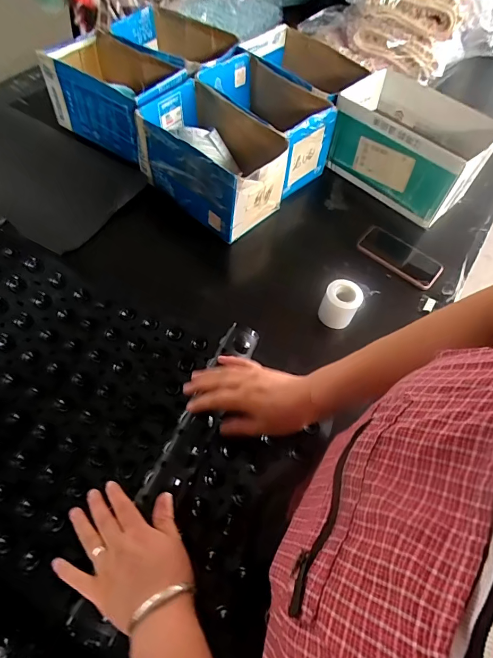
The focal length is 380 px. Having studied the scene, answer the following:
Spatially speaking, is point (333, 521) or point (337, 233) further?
point (337, 233)

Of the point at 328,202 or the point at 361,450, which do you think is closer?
the point at 361,450

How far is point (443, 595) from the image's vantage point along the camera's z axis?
180 millimetres

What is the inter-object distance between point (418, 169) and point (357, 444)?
26.68 inches

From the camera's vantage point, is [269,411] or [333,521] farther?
[269,411]

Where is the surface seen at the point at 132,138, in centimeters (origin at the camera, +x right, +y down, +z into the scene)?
(-24.7, -40.9, 82.8)

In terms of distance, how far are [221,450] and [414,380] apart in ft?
1.03

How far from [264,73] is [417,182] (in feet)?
1.41

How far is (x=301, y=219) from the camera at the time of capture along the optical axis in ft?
2.78

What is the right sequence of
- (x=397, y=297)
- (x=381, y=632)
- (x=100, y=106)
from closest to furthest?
1. (x=381, y=632)
2. (x=397, y=297)
3. (x=100, y=106)

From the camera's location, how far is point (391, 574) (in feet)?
0.65

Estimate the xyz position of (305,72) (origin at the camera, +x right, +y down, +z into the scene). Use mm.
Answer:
(164, -709, 1063)

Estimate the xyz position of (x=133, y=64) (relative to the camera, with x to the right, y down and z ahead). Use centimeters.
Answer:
(-26.5, -62.2, 90.3)

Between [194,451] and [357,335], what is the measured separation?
35.4 centimetres

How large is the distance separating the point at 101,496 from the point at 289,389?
25.9 centimetres

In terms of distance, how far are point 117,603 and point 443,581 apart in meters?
0.33

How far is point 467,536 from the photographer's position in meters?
0.20

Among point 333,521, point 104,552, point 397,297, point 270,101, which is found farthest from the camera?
point 270,101

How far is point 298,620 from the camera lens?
224 millimetres

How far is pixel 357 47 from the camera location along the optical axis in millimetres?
1104

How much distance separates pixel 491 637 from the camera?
0.529ft

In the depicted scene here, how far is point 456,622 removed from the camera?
0.17 m

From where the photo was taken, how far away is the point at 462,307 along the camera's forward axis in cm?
39.6
